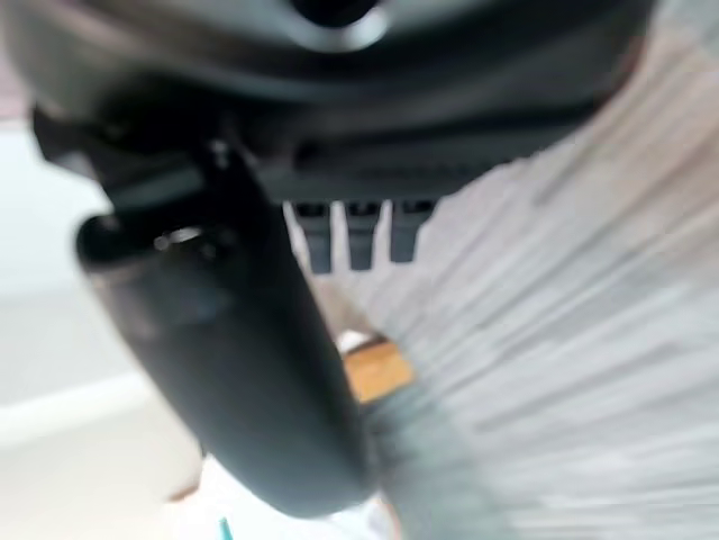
How far back from the lens is the spot at pixel [499, 53]?
A) 4.2 centimetres B) 1.5 centimetres C) 0.9 centimetres D) 2.5 centimetres
A
The spot at pixel [364, 470] is how far from the camera?
A) 6.9 centimetres B) 4.0 centimetres C) 2.3 centimetres D) 1.4 centimetres
A
How far does the camera sit from the spot at pixel [307, 488]?
A) 6.0 centimetres B) 1.4 centimetres C) 3.7 centimetres D) 2.3 centimetres
A
